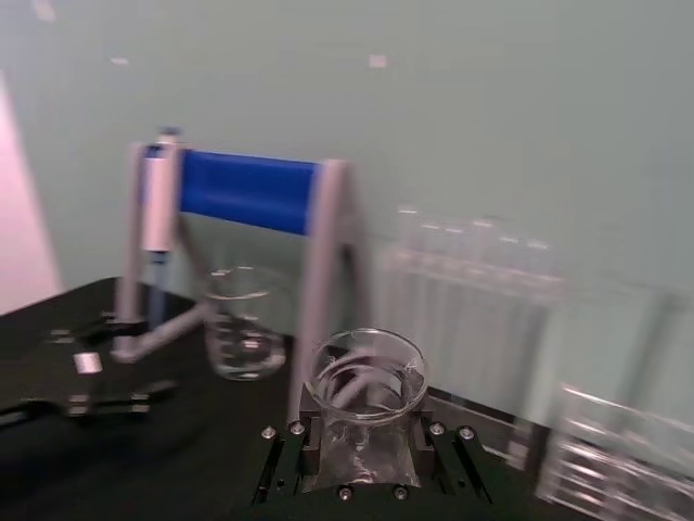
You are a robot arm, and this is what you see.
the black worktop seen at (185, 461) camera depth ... 40.5 cm
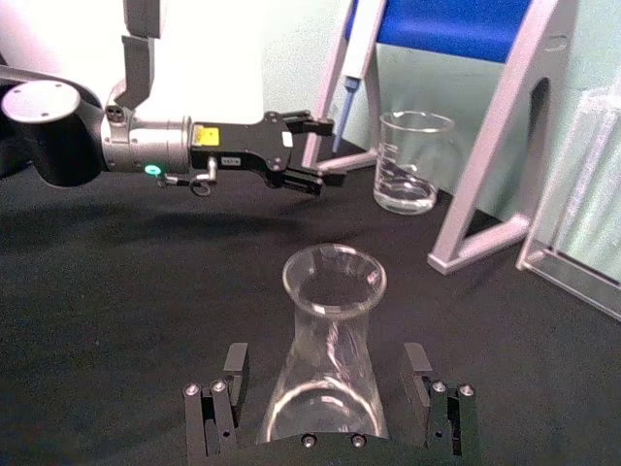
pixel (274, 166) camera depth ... 35.5 cm
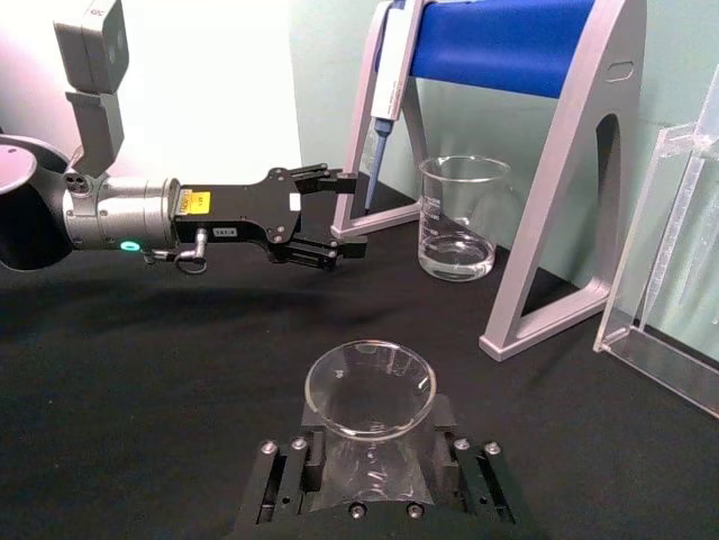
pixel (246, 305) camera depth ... 45.6 cm
